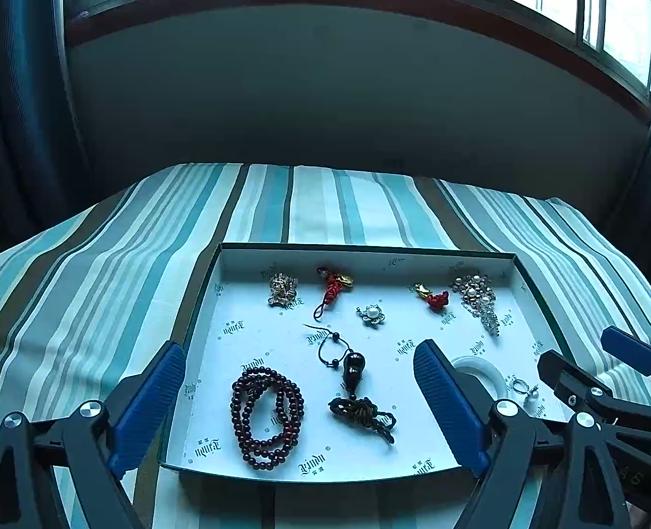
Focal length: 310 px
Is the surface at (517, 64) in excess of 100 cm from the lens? no
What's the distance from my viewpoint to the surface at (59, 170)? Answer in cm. about 53.2 cm
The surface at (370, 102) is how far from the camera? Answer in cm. about 67.0 cm
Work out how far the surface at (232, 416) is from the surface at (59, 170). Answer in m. about 0.767 m
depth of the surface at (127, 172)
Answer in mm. about 734 mm
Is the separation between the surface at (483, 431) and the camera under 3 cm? no
